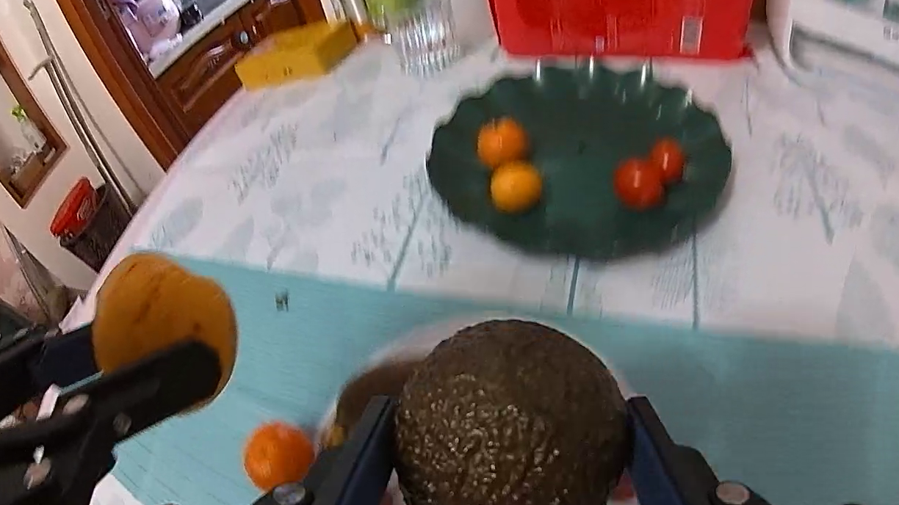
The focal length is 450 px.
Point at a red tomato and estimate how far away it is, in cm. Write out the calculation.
Position in the image: (636, 180)
Endpoints: (631, 158), (644, 209)
Size in the image = sqrt((644 - 631)^2 + (209 - 158)^2) = 53 px
True size: about 3.7 cm
Distance = focal length * true size / size in the image = 450 * 3.7 / 53 = 31.4 cm
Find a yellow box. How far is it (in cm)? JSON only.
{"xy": [313, 48], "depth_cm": 50.8}
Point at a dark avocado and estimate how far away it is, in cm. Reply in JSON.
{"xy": [513, 440], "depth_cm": 8.8}
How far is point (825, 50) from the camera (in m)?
0.349
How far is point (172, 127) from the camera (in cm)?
101.1
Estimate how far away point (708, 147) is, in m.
0.318
